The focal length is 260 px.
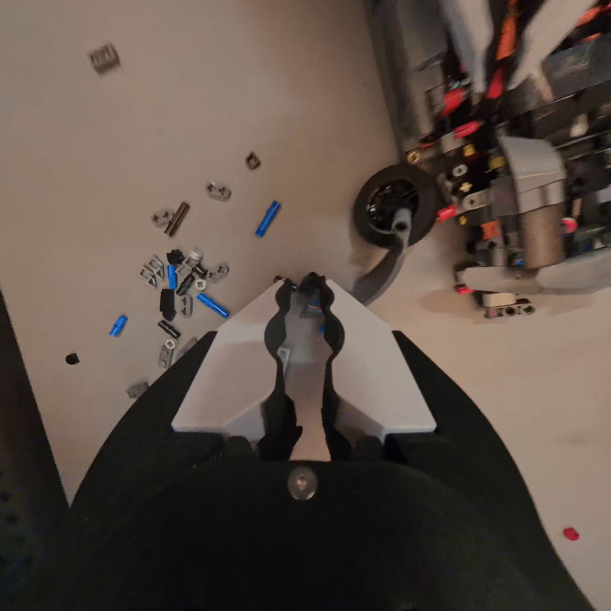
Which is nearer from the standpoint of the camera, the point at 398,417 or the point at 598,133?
the point at 398,417

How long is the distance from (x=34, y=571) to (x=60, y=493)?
0.064m

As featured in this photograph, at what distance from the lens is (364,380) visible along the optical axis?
75 millimetres

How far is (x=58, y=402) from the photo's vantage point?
0.204 metres

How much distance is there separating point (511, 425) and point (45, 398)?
1.147 ft

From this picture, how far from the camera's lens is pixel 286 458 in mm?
190

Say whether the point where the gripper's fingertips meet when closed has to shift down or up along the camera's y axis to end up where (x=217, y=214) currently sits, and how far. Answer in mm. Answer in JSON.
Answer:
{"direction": "up", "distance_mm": 44}

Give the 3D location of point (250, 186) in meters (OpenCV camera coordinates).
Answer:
(-0.034, -0.074, 0.161)

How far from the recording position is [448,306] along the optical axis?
0.163 m

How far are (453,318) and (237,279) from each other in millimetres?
143

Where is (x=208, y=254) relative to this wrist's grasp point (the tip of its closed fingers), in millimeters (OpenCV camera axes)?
(-65, -19, 19)

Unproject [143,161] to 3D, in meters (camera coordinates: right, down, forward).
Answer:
(-0.104, -0.092, 0.164)

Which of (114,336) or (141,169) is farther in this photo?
(114,336)

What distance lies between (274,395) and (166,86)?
19.3 cm

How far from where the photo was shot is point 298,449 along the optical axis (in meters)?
0.193

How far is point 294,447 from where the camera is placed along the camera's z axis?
0.193 meters

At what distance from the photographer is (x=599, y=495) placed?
0.177 metres

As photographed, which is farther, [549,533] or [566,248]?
[549,533]

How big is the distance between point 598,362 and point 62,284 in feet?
1.192

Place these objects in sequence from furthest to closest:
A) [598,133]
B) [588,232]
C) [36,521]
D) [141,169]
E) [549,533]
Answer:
1. [36,521]
2. [549,533]
3. [141,169]
4. [588,232]
5. [598,133]

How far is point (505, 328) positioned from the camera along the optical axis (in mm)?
162

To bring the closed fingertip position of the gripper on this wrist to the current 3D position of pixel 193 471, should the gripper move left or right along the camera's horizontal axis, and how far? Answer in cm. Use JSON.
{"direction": "left", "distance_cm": 2.3}

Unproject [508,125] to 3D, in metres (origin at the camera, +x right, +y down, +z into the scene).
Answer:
(0.088, -0.078, 0.111)

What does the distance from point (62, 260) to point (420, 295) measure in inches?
9.74

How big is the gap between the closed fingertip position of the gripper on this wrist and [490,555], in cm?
12.8

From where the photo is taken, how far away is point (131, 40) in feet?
0.496

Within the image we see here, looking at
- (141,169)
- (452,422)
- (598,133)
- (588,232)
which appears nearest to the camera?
(452,422)
